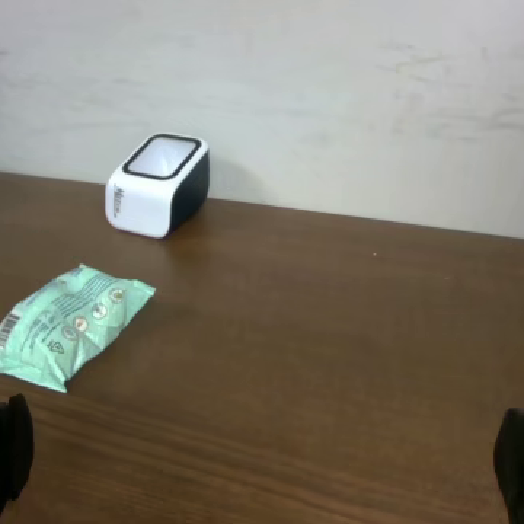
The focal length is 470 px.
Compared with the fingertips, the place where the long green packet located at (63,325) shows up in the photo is higher.
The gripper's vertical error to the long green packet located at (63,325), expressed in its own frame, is 4.4 inches down.
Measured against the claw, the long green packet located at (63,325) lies left.
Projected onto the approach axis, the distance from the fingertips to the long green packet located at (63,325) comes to 8.4 inches.
